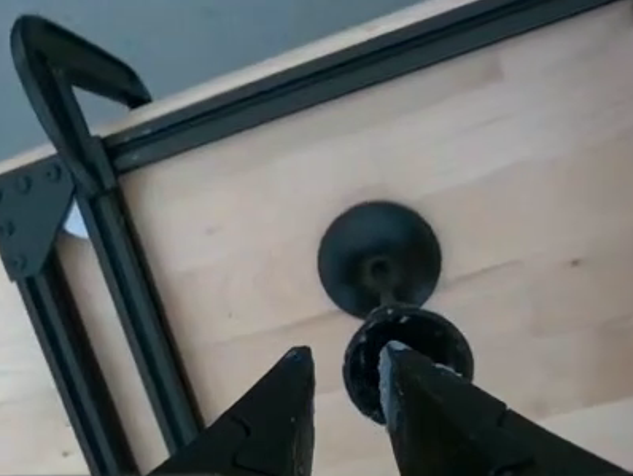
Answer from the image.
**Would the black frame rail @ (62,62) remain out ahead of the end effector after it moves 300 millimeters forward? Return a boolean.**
False

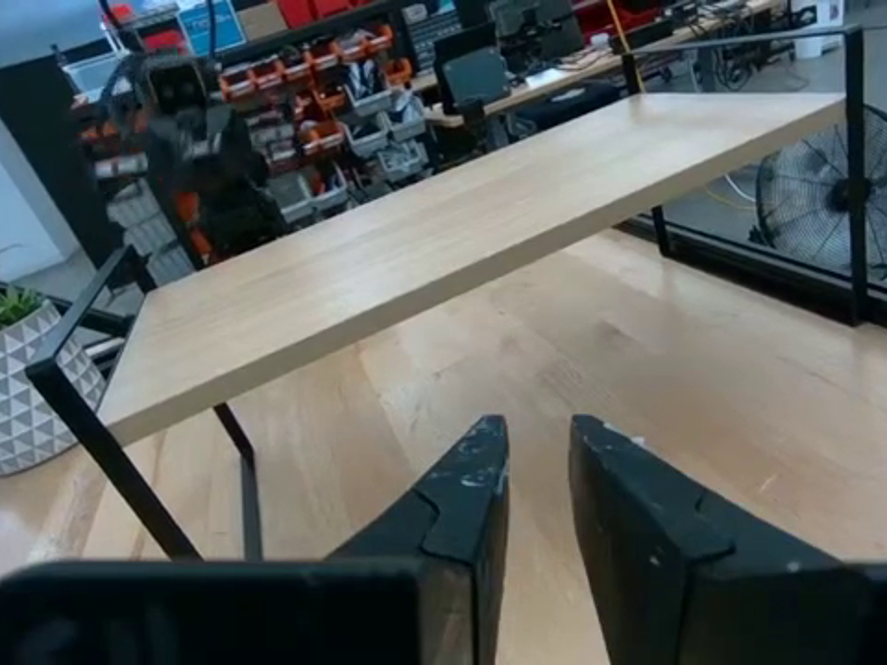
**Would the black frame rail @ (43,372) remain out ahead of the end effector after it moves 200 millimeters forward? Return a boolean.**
False

